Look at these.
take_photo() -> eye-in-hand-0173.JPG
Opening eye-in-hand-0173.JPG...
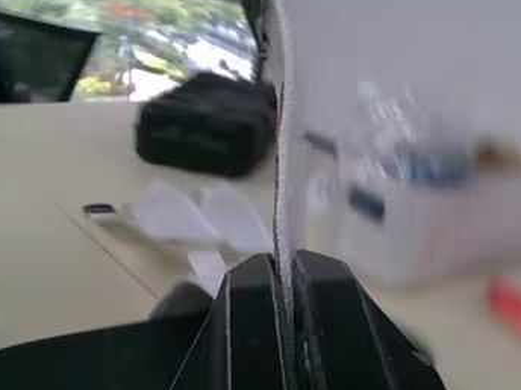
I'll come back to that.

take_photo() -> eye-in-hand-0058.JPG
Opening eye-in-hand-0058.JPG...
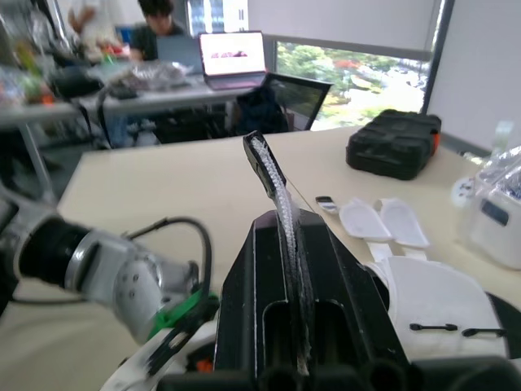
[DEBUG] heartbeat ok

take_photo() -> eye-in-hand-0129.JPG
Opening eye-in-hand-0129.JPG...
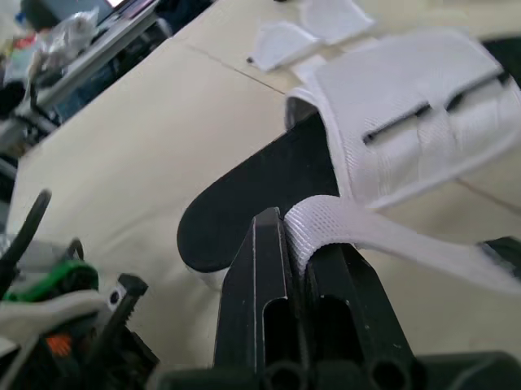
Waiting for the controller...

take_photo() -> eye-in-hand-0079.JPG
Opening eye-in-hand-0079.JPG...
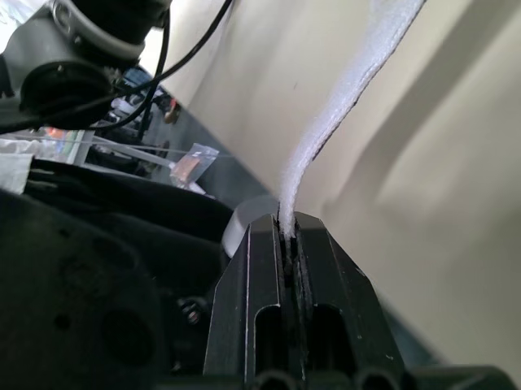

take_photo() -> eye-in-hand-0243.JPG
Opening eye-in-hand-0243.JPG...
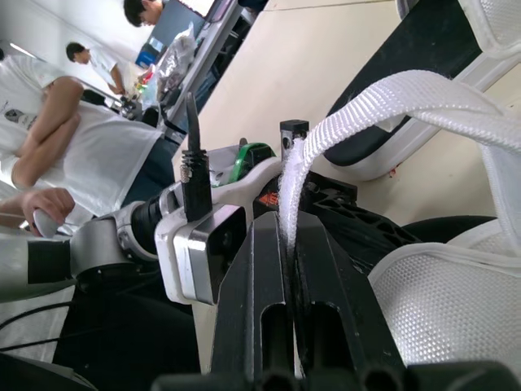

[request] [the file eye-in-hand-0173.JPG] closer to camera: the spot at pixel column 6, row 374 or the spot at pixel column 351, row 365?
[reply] The spot at pixel column 351, row 365
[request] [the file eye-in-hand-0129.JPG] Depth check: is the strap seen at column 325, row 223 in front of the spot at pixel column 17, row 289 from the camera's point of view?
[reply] Yes
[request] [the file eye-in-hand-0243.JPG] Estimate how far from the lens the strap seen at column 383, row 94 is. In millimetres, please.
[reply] Roughly 74 mm
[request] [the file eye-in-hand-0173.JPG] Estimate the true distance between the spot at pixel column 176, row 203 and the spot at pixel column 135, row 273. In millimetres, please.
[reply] Roughly 62 mm
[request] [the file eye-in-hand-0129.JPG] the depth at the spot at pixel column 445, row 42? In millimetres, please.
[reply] Roughly 183 mm
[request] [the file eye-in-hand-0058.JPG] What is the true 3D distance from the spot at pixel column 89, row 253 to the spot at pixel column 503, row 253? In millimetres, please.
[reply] Roughly 422 mm
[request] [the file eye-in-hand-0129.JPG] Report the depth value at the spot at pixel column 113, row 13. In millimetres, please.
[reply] Roughly 1235 mm
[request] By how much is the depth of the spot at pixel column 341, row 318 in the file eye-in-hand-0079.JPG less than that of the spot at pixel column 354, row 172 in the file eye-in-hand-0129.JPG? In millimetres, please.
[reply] 98 mm
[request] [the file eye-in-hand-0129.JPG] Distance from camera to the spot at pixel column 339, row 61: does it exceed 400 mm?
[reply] No
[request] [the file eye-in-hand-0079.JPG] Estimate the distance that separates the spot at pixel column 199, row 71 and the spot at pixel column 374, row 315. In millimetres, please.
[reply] Roughly 269 mm
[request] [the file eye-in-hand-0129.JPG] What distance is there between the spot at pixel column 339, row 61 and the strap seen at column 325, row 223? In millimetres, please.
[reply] Roughly 165 mm
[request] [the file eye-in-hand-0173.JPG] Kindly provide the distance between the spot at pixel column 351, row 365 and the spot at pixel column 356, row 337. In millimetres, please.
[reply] Roughly 5 mm
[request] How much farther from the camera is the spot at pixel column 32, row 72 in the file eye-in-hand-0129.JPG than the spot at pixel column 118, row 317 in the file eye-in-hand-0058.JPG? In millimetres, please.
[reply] 840 mm
